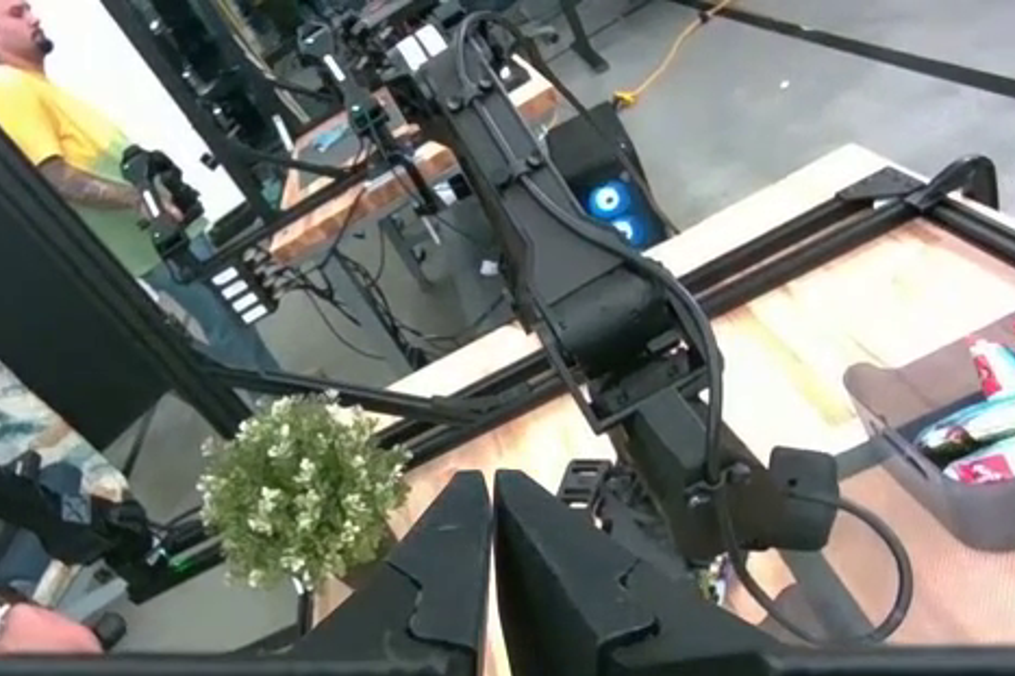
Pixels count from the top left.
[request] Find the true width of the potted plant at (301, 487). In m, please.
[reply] The potted plant at (301, 487) has a width of 0.179 meters.
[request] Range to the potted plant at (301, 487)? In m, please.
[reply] Relative to the camera, the potted plant at (301, 487) sits at a depth of 0.579 meters.
